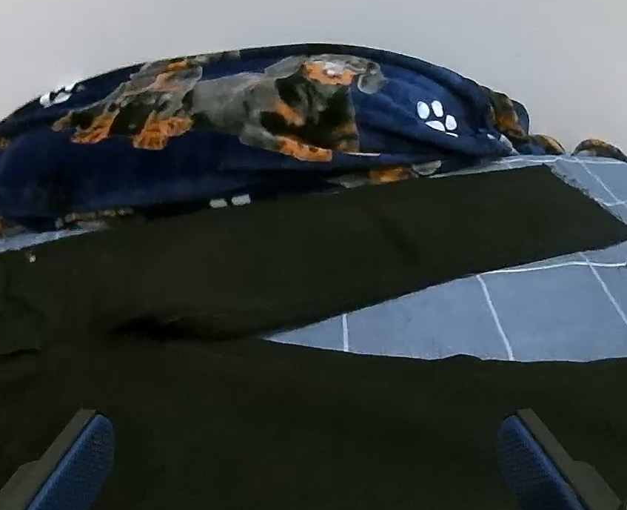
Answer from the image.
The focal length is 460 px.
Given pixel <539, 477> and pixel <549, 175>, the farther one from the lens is pixel <549, 175>.
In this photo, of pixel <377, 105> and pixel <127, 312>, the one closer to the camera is pixel <127, 312>.
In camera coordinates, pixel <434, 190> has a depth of 52.3 centimetres.
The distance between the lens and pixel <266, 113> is 50.8 centimetres.
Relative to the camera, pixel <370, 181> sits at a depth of 55.1 centimetres.
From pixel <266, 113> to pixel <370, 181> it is 14.9 centimetres.
